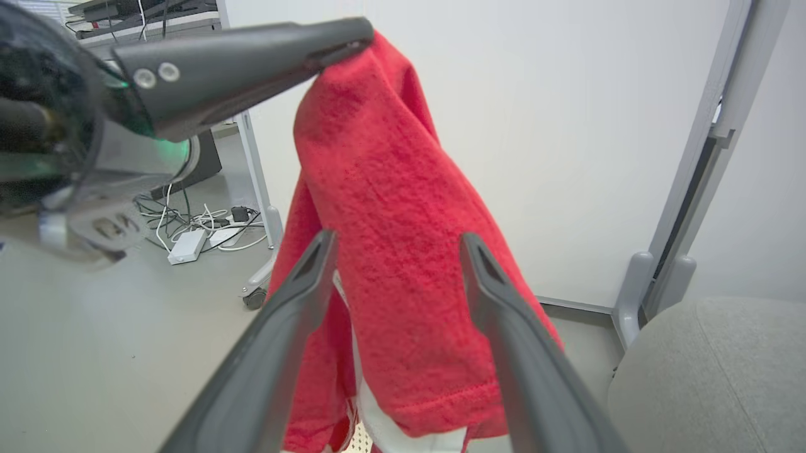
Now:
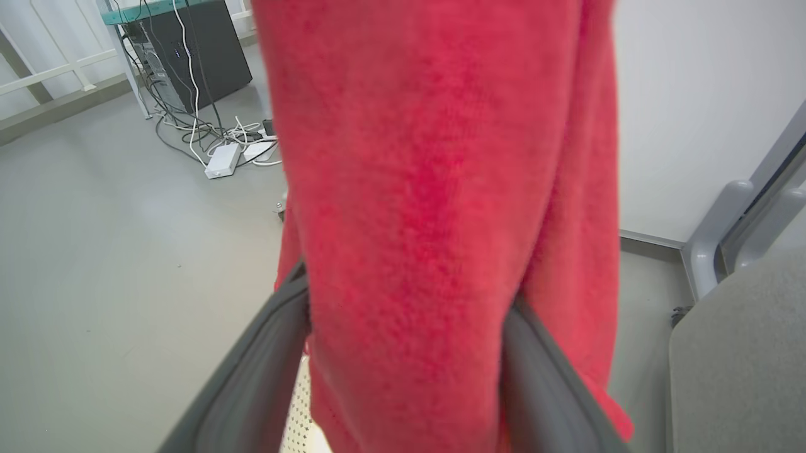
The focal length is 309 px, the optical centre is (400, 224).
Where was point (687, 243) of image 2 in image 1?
[615, 308]
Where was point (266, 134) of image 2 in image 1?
[233, 221]
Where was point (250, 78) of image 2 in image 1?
[220, 167]
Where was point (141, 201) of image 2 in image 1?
[96, 288]
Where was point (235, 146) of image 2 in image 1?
[201, 232]
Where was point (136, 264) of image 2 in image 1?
[86, 355]
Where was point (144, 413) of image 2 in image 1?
out of view
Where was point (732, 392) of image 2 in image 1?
[650, 430]
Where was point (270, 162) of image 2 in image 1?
[236, 247]
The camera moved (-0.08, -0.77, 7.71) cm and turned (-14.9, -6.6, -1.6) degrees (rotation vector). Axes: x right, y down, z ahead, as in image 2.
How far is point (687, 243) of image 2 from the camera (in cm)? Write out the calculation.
In image 1: (615, 308)
Lens distortion: too large to triangulate
Estimated depth ≈ 61.5 cm
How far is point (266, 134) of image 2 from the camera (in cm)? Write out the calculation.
In image 1: (233, 221)
Lens distortion: small
With the camera's turn undone = (233, 221) rotated by (14.9, 6.6, 1.6) degrees = (273, 137)
Disparity in x = 273 - 266 = 7 px, too small to triangulate
Estimated depth ≈ 130.1 cm
